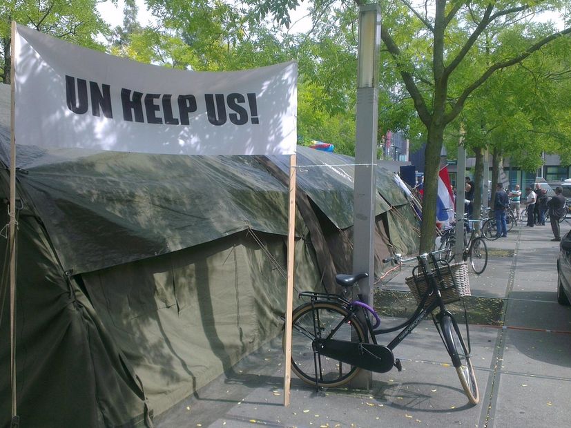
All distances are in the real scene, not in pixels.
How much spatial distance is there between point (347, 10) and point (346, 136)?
2751 centimetres

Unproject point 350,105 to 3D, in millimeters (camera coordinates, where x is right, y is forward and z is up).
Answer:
(1276, 12551, 2127)

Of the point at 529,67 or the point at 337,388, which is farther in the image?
the point at 529,67

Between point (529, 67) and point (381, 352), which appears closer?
point (381, 352)

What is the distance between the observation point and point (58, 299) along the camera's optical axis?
15.0 ft

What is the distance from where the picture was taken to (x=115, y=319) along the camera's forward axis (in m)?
5.06

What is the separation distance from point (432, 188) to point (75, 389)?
6.28 m

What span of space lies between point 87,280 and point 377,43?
338cm

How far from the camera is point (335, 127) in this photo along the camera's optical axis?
34262mm

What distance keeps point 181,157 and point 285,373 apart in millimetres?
2972

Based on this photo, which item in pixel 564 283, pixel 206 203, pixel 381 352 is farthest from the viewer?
pixel 564 283

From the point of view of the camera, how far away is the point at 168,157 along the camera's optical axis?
682 centimetres

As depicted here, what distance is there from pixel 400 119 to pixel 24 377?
959 cm

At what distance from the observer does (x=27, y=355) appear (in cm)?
461

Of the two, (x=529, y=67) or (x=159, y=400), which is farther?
(x=529, y=67)

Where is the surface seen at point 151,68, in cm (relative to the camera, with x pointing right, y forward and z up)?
(-99, 467, 107)

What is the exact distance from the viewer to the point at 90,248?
4.89 m

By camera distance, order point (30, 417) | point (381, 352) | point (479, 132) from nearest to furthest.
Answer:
point (30, 417), point (381, 352), point (479, 132)

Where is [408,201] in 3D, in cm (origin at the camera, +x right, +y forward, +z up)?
(322, 1672, 33)

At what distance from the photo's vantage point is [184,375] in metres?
5.39

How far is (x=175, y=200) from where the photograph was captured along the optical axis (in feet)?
20.0

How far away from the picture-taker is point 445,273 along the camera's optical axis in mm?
5501

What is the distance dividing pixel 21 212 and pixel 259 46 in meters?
6.05
